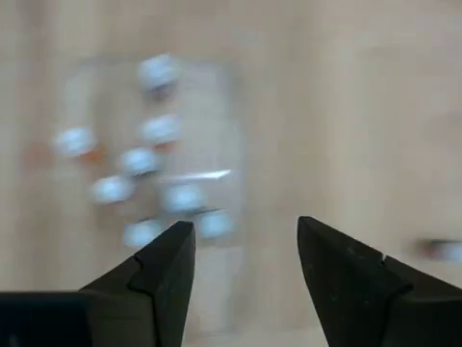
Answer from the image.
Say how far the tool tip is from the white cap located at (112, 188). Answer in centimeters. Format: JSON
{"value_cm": 15.6}
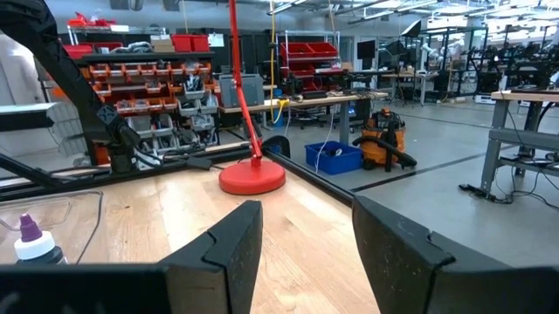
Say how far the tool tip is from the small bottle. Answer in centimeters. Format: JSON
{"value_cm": 29.0}
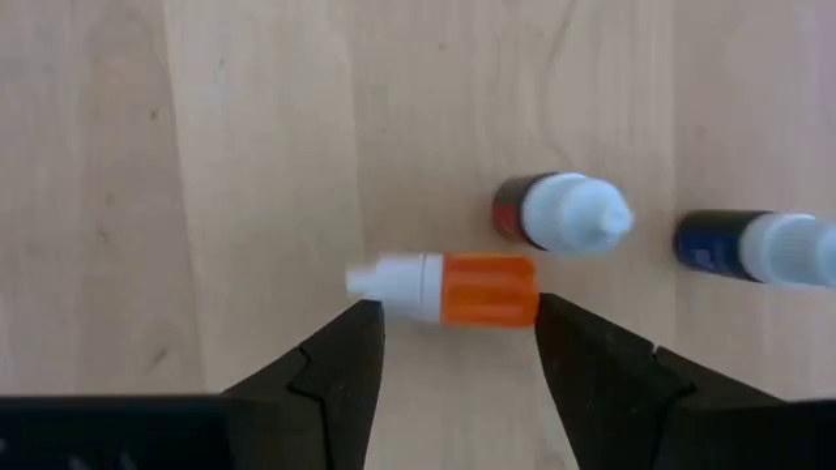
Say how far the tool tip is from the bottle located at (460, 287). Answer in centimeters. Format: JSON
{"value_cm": 1.7}
